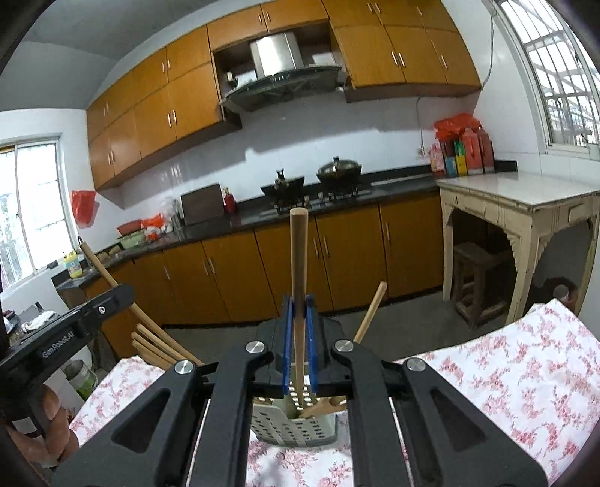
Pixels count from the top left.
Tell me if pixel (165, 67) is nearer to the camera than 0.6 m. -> no
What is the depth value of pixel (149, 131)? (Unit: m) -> 1.427 m
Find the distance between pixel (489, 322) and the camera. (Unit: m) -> 0.966 m
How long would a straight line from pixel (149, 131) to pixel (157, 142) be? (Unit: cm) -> 15.5 cm
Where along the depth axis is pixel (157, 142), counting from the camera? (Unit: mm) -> 1455 mm
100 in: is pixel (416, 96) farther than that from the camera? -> no
